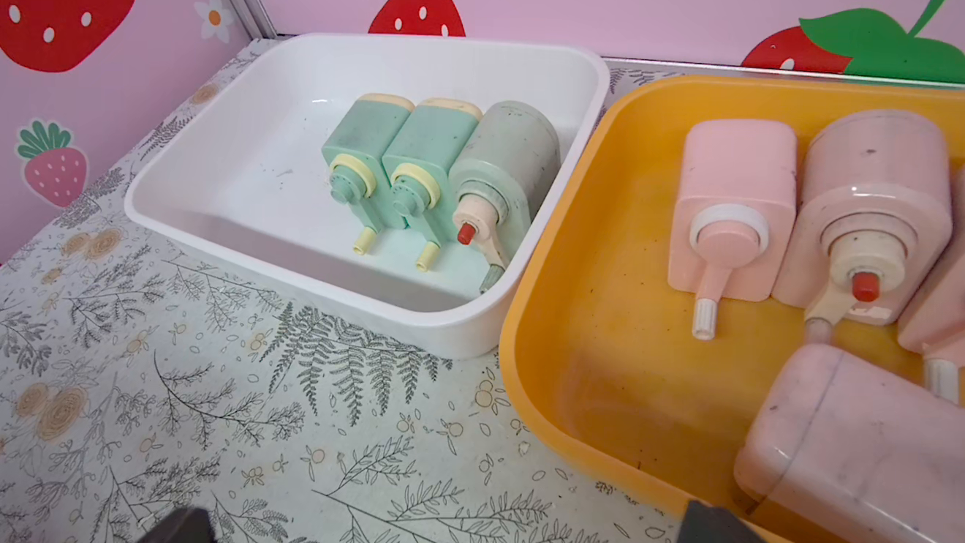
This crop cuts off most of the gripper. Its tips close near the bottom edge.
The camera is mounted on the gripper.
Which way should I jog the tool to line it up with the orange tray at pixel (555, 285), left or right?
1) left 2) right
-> 2) right
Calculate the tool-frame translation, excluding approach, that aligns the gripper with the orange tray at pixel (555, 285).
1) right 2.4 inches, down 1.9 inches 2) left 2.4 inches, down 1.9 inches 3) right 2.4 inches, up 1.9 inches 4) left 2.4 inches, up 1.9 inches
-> 1) right 2.4 inches, down 1.9 inches
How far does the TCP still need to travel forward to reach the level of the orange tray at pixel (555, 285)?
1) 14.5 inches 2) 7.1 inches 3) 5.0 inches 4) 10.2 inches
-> 2) 7.1 inches
